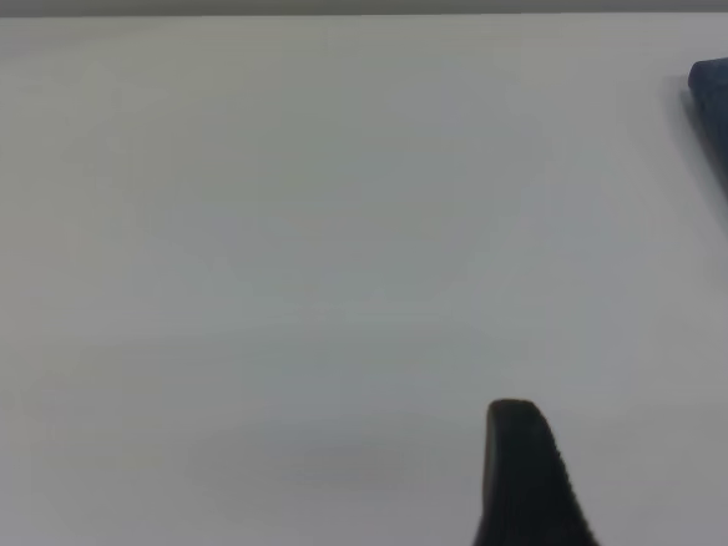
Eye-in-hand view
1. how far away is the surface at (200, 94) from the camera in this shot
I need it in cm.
64.6
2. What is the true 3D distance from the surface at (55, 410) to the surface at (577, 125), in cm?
44.3
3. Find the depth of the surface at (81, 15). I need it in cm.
73.1
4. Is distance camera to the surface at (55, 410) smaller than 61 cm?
yes
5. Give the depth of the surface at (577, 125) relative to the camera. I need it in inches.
24.6
